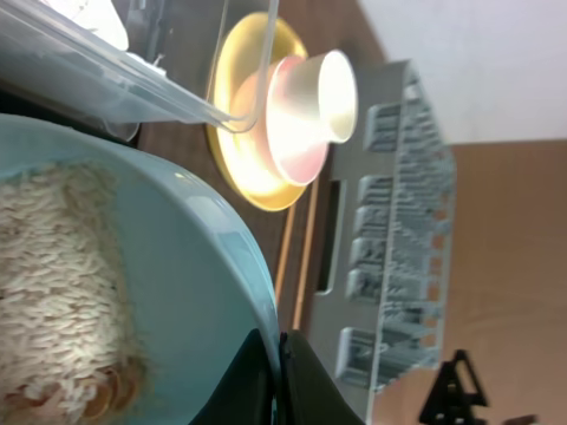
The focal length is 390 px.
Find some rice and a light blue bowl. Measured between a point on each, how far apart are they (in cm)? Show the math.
Rice: pixel (12, 324), depth ≈ 11.5 cm
Light blue bowl: pixel (203, 313), depth ≈ 11.9 cm
Difference across the image ≈ 5.7 cm
Depth difference = 11.9 - 11.5 = 0.4 cm
Total distance = √(difference across the image² + depth difference²) = √(5.7² + 0.4²) = 5.7 cm
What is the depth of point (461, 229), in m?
1.012
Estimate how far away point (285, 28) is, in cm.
39.1
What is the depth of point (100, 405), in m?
0.123
